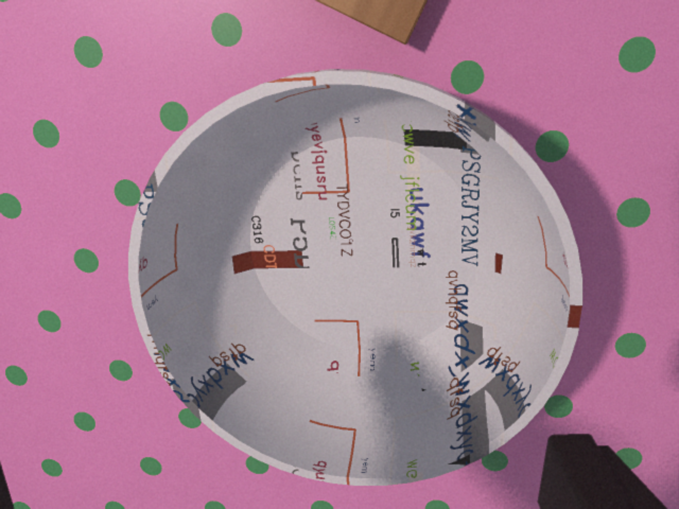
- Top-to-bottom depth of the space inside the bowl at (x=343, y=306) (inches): 1.6
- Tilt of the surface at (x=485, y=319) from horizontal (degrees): 46
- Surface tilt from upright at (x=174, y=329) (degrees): 9
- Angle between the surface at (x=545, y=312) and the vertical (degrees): 16
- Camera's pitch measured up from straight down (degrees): 24
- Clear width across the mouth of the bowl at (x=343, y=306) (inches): 4.6
